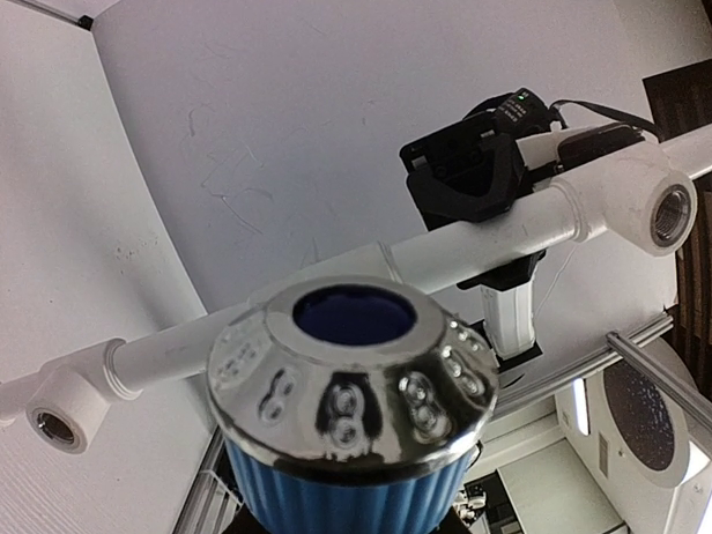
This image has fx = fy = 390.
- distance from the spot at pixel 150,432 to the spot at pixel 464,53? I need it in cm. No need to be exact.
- My estimate is 74 centimetres.
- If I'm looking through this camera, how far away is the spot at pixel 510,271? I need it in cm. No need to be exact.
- About 17 centimetres.
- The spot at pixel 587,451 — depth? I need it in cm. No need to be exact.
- The spot at pixel 587,451 sits about 417 centimetres away.
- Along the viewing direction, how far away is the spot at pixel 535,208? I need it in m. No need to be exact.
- The depth is 0.16 metres.
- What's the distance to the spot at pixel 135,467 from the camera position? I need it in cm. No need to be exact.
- Maybe 35 centimetres.
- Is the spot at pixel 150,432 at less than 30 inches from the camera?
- yes
